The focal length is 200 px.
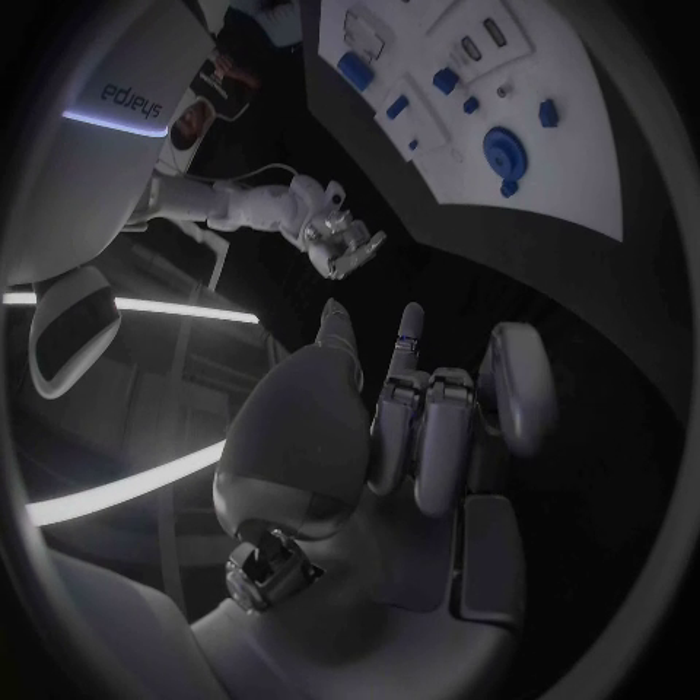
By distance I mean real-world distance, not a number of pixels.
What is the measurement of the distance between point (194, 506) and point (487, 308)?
2752 millimetres

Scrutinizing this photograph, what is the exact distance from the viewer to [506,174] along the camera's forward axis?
0.165 meters

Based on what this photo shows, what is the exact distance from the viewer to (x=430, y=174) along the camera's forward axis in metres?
0.342

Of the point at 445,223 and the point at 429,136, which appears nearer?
the point at 429,136

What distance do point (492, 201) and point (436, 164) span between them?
12.3 cm

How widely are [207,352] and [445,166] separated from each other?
335.9 centimetres

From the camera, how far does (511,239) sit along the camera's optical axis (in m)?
0.279

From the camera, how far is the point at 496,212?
0.263 metres

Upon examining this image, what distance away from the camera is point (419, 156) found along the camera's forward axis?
32.4 cm

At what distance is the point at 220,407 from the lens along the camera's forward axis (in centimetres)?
229.6

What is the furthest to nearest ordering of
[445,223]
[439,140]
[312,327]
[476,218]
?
[312,327], [445,223], [476,218], [439,140]

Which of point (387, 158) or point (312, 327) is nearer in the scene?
point (387, 158)

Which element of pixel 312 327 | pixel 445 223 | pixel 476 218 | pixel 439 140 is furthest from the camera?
pixel 312 327

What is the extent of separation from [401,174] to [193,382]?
2.973 meters

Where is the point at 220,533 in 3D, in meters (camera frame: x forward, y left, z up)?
(1.313, 1.251, -1.380)

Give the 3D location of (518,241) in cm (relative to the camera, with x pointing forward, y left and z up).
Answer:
(26.4, -29.8, 15.8)

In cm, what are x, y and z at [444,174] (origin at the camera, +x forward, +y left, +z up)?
(30.7, -17.8, 27.7)

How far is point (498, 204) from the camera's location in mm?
246

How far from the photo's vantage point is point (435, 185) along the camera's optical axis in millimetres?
363

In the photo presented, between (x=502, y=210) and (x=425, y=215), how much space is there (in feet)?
0.970

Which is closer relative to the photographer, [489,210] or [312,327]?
[489,210]

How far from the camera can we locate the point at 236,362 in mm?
2934

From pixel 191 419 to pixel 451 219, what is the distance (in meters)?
2.834
